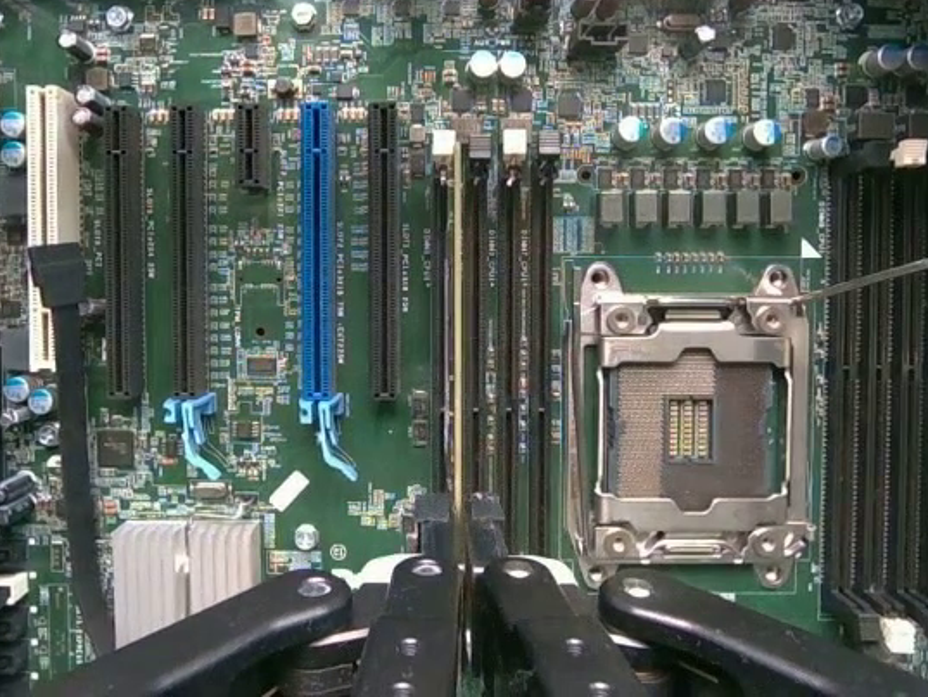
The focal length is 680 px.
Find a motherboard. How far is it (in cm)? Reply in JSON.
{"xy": [439, 230], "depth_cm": 21.6}
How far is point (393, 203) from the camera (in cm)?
21.0
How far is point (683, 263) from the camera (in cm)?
21.6
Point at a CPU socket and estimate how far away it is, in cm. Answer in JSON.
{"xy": [692, 398], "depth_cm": 21.5}
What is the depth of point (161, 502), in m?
0.220
